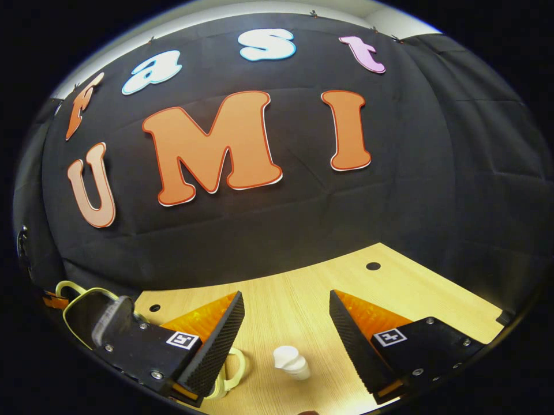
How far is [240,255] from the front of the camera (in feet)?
1.893

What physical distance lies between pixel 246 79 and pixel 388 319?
22.66 inches

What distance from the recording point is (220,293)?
59.2 centimetres

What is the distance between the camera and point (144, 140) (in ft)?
1.229

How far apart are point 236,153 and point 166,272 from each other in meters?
0.512

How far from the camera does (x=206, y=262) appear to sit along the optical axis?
55.7 centimetres

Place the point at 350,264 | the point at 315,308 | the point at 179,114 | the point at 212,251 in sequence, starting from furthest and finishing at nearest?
the point at 350,264
the point at 212,251
the point at 315,308
the point at 179,114

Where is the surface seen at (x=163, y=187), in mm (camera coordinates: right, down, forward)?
(-309, -64, 434)

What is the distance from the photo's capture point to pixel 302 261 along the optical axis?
0.649 meters

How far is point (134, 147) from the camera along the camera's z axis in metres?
0.373

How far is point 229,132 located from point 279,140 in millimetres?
130

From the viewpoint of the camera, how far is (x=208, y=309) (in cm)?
10.8

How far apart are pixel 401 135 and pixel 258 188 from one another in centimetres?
58.8

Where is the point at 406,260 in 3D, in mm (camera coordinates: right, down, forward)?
(492, 224, 550)

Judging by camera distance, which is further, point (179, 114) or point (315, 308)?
point (315, 308)

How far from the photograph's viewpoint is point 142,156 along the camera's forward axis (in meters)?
0.390

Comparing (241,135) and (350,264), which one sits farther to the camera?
(350,264)

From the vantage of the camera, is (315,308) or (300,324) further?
(315,308)

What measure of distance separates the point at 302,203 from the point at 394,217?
45.5 centimetres

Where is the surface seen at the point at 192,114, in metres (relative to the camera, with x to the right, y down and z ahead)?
(-0.218, -0.271, 0.384)

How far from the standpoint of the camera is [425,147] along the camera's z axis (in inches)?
20.13

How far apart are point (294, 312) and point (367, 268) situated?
0.320 metres

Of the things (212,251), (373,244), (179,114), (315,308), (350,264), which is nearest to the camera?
(179,114)
